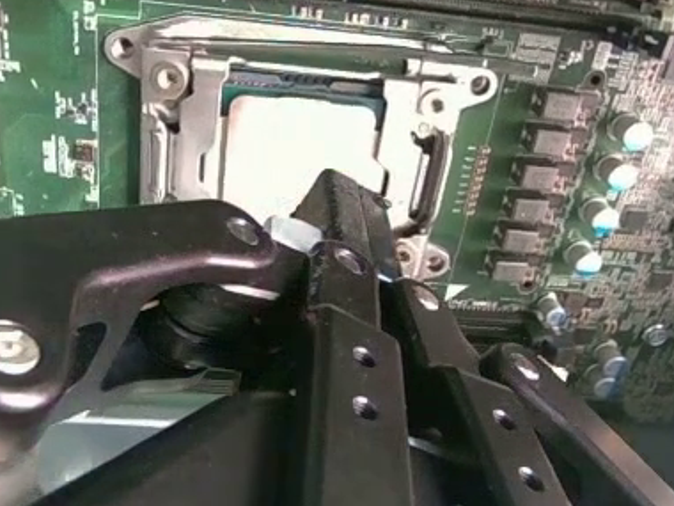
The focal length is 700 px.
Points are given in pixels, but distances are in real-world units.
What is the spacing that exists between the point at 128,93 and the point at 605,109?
0.438 ft

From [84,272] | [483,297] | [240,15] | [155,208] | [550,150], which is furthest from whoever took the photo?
[483,297]

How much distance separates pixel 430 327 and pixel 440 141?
92 mm

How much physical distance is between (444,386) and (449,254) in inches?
4.94

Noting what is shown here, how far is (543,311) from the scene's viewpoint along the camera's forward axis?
231 millimetres

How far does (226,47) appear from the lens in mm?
179

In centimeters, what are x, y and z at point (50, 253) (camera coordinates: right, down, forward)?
(-3.5, 0.0, 8.3)

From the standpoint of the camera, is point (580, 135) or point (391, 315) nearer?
point (391, 315)

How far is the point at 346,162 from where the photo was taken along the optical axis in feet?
0.636

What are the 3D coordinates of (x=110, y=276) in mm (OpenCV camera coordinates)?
(-28, 3, 87)

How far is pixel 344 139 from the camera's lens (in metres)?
0.190

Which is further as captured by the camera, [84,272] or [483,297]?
[483,297]

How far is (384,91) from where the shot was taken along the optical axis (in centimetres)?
19.0

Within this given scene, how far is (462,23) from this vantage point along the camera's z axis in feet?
0.608

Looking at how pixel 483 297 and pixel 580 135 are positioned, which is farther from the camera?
pixel 483 297

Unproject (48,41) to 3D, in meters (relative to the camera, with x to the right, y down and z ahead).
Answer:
(-0.074, -0.055, 0.176)

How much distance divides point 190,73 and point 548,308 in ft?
0.437

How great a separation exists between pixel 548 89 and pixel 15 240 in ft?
0.508

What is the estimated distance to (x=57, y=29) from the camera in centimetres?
17.5

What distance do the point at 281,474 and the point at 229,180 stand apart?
127 millimetres

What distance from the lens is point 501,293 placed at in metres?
0.232

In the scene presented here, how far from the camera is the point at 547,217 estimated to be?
0.718ft

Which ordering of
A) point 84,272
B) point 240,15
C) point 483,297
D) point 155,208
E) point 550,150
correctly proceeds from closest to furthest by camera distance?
point 84,272, point 155,208, point 240,15, point 550,150, point 483,297
